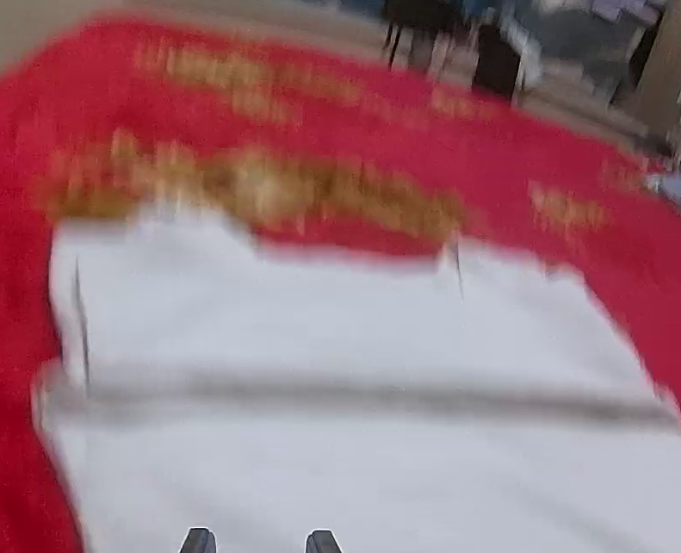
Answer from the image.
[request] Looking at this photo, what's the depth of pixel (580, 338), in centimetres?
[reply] Approx. 53.7 cm.
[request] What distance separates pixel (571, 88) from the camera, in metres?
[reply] Approx. 2.338 m.
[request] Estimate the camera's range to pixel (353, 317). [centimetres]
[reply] Approx. 43.6 cm.
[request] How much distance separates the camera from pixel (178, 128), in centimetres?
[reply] Approx. 77.4 cm.
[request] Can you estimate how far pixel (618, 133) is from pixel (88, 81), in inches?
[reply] Approx. 82.7 in.
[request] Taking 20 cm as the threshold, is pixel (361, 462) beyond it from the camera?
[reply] Yes.
